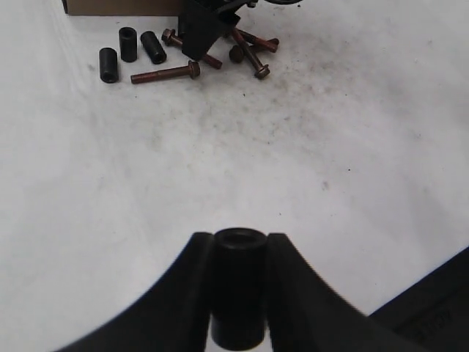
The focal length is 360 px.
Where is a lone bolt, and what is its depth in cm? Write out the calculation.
Location: (165, 72)
Edges: (131, 75), (199, 68)
Span in the image = sqrt((199 - 131)**2 + (75 - 68)**2) = 68 px
Physical span ~ 7.1 cm
Depth = focal length * physical span / span in the image = 360 * 7.1 / 68 = 37.6 cm
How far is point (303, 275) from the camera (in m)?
0.09
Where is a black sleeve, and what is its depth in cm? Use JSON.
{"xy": [237, 293], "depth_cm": 10.7}
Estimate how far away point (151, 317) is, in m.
0.07
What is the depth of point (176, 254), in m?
0.31
